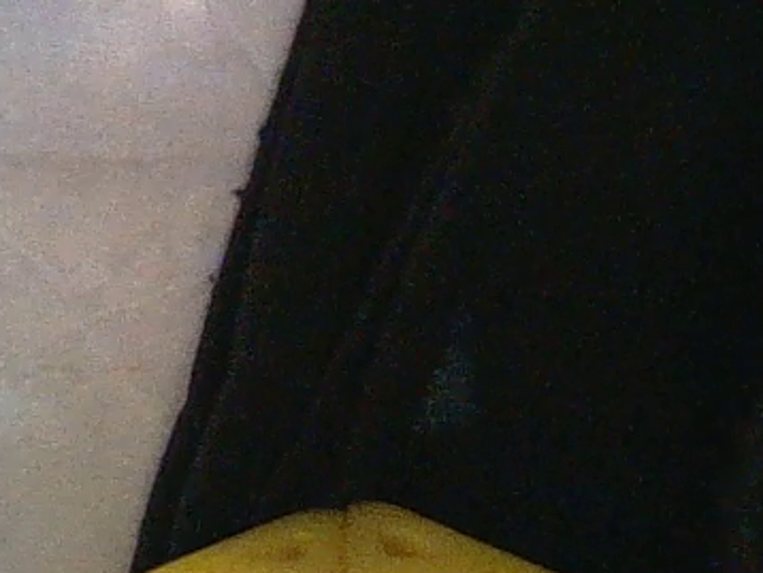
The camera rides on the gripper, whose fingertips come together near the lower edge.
Tell me the gap between the fingertips and the black cloth at x=625, y=271.
Answer: 4.4 cm.
